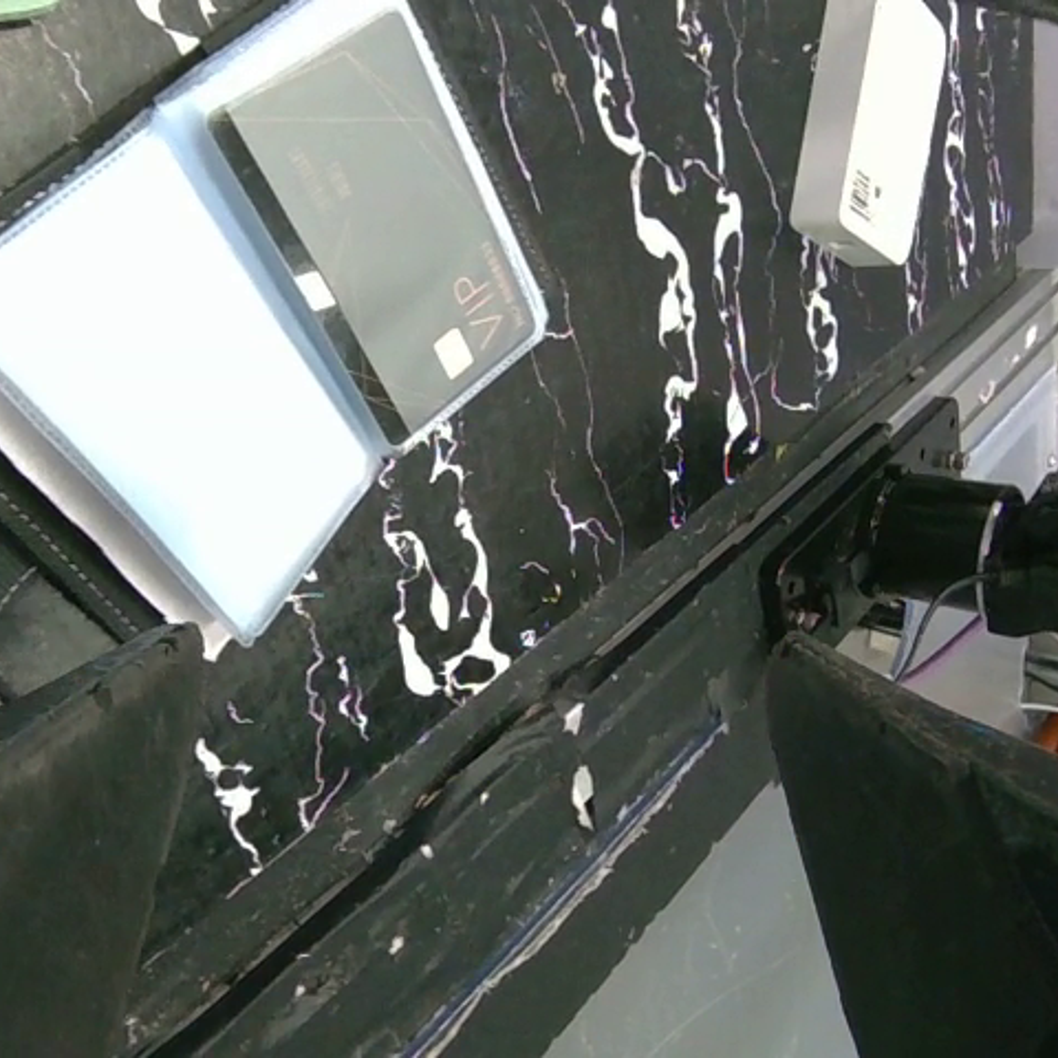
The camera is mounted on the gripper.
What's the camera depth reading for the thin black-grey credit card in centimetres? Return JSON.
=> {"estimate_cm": 21.0}
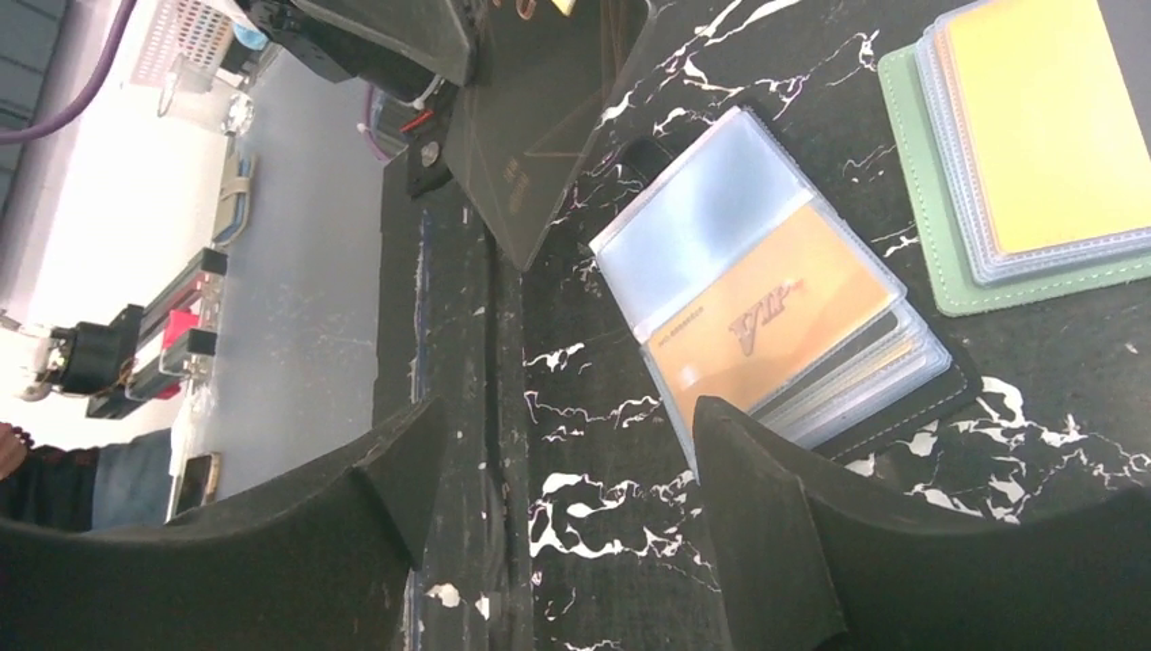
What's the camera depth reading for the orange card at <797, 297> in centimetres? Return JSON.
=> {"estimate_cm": 21.0}
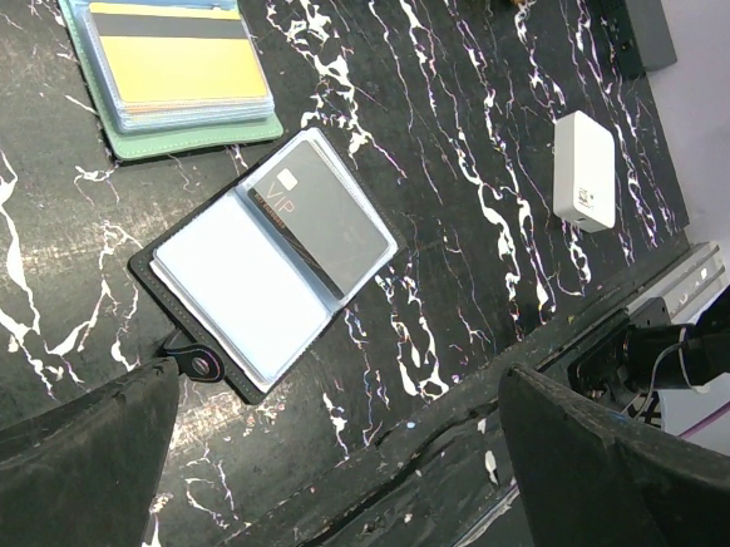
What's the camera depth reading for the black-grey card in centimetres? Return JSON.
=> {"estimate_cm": 32.0}
